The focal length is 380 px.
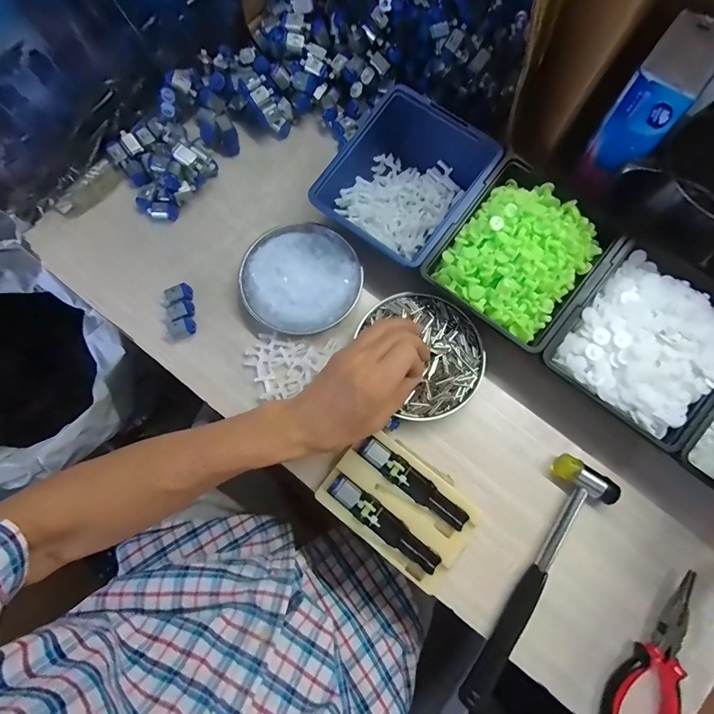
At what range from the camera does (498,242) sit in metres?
0.380

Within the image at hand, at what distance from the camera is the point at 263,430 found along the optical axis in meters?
0.316

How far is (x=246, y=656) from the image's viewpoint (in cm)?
33.7

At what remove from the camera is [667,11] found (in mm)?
380

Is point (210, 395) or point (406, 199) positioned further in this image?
point (406, 199)

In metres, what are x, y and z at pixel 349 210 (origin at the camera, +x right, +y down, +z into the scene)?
(-0.009, -0.170, 0.443)

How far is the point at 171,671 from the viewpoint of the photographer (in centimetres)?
31.4

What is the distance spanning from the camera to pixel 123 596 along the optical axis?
0.356m

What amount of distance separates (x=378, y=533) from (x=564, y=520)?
0.595 feet

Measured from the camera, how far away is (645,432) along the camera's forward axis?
359mm

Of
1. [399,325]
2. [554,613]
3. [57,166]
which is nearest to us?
[399,325]

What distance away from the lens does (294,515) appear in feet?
2.108

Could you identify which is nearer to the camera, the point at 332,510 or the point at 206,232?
the point at 332,510

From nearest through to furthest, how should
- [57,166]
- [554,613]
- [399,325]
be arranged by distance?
[399,325]
[554,613]
[57,166]

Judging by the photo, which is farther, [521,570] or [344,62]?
[344,62]

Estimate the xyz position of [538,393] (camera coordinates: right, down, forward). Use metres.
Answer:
(0.192, 0.038, 0.401)

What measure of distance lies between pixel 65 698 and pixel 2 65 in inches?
19.89

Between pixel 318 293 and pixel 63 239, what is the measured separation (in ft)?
1.094

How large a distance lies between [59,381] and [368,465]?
604mm

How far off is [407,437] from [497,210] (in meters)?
0.248

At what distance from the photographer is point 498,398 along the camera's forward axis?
40.7 centimetres

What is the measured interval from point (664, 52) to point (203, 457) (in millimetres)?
548

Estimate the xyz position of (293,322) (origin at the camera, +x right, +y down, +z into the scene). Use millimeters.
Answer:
(-69, -37, 411)
